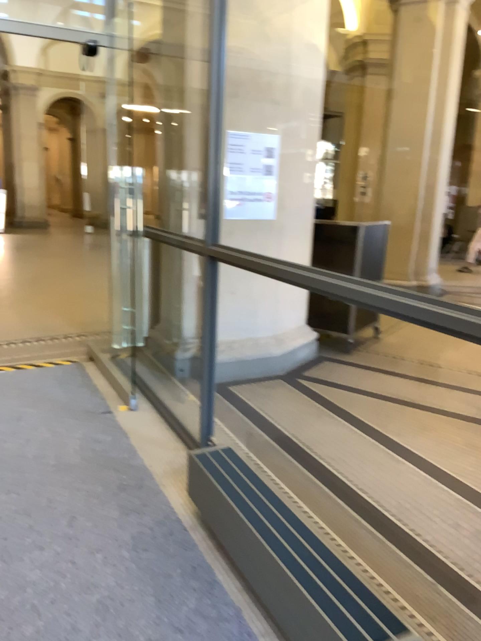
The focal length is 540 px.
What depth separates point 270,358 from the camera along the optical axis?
14.2 feet

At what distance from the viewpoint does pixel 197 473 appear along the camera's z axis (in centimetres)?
225

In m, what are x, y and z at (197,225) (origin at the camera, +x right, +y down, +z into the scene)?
(-0.29, -0.63, 3.64)

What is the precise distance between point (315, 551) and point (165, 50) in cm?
353

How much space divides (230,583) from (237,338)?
7.69ft

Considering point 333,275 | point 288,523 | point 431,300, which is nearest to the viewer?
point 431,300

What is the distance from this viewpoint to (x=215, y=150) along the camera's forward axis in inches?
96.7

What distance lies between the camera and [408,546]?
227cm

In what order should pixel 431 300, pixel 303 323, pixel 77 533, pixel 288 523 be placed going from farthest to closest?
pixel 303 323 → pixel 77 533 → pixel 288 523 → pixel 431 300

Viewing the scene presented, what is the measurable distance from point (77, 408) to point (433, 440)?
2.24m

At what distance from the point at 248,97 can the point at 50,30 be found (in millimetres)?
1475

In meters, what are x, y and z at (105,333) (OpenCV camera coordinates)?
(-1.26, 0.13, 4.98)

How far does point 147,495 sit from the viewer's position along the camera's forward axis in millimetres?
2518

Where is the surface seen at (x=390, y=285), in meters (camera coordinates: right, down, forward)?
(0.43, -0.10, 1.56)

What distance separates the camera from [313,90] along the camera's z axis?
4098mm

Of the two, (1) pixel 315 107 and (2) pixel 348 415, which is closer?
(2) pixel 348 415

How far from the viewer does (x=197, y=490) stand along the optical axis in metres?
2.26

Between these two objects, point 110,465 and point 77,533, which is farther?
point 110,465

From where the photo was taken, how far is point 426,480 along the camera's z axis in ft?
9.21

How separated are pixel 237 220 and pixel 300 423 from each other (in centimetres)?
154

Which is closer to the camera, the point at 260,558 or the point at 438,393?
the point at 260,558

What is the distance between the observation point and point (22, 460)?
2787mm

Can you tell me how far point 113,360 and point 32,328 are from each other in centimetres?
104
